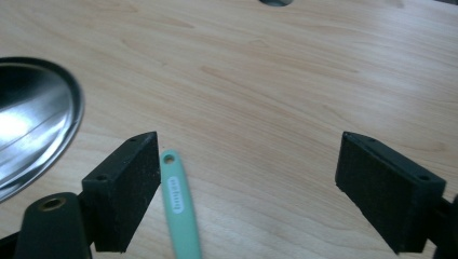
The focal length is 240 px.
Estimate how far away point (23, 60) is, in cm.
21.2
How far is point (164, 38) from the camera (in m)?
0.244
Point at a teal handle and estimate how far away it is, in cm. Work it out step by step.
Pixel: (177, 198)
Opposite edges: (165, 207), (191, 202)
Apparent size = sqrt((191 - 165)**2 + (207 - 202)**2) = 26 px
Real size ~ 1.6 cm
Distance = focal length * real size / apparent size = 240 * 1.6 / 26 = 14.8 cm
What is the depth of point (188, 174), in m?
0.166
